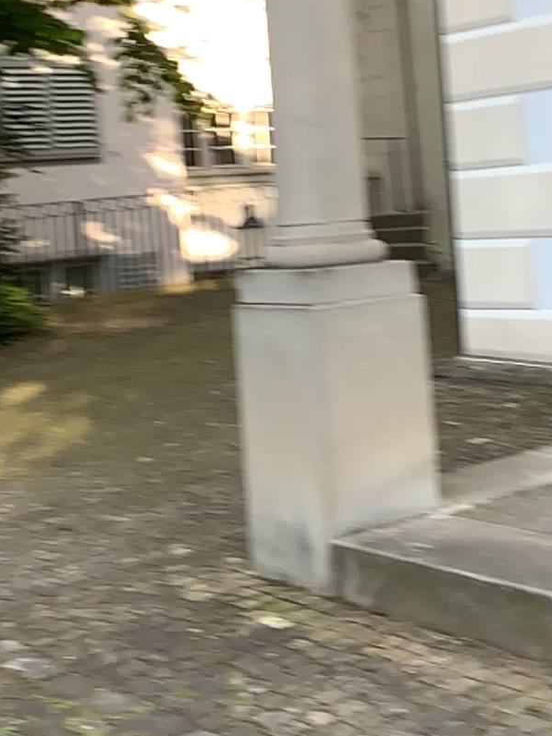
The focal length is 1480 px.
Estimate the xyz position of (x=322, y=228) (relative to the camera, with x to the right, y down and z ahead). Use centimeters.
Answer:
(14, -41, 438)

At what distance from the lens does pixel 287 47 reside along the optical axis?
4.37m

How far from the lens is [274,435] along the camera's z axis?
4.38 meters

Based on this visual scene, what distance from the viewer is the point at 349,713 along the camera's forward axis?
3.39 m

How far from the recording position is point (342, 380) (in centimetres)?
433

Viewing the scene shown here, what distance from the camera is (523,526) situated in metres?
4.16

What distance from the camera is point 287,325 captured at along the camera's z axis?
4.30 meters

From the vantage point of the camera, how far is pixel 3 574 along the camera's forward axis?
476 cm

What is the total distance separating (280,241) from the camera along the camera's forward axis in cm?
440

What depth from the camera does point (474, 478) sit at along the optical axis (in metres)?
4.82
